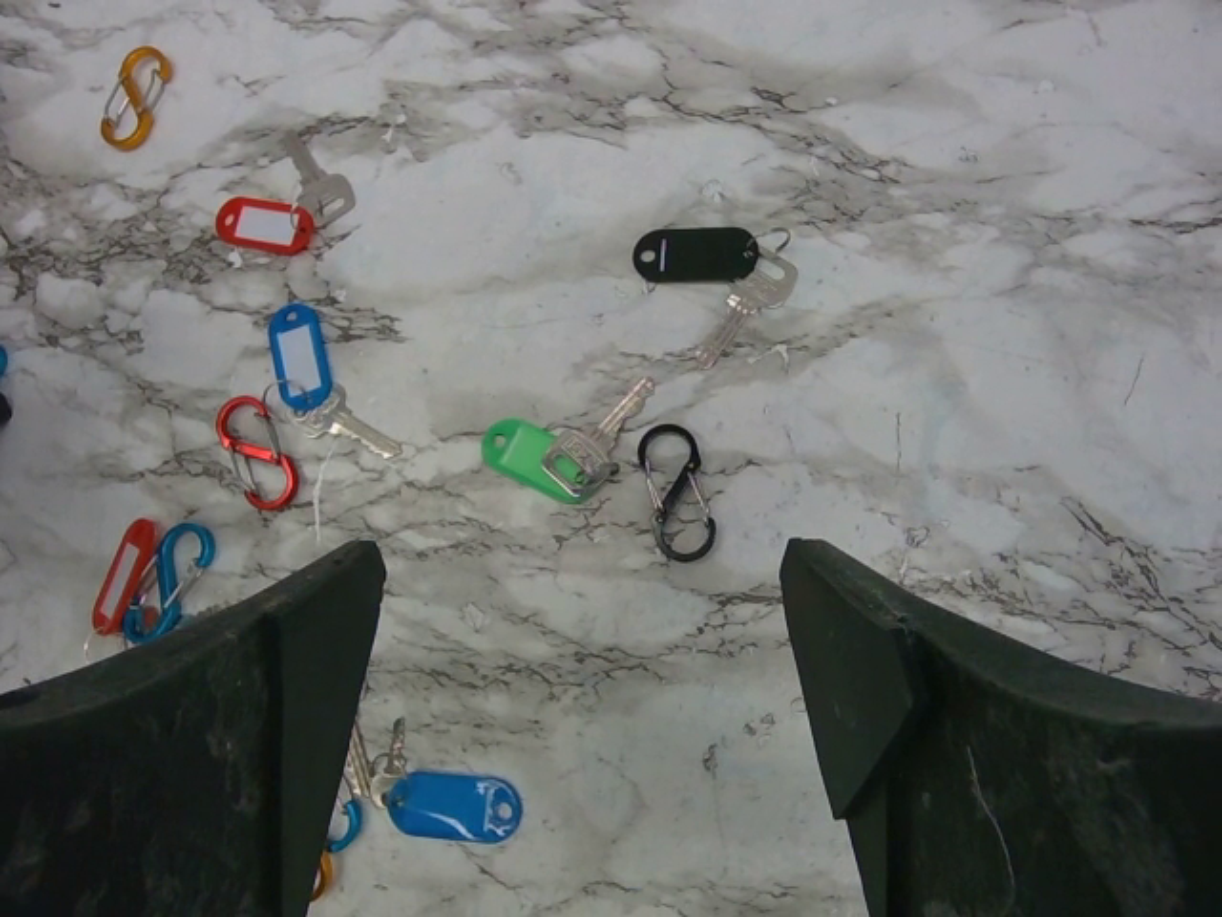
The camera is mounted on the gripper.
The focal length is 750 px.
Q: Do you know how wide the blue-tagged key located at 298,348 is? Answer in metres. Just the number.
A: 0.022
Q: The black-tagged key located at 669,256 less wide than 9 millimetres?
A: Nope.
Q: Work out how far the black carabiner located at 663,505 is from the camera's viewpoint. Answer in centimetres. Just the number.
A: 27.6
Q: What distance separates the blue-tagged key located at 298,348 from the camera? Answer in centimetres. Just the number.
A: 31.2
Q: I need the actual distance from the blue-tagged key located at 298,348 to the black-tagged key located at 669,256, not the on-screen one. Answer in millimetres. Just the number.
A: 157
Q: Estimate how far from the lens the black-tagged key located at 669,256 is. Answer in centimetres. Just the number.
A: 29.4
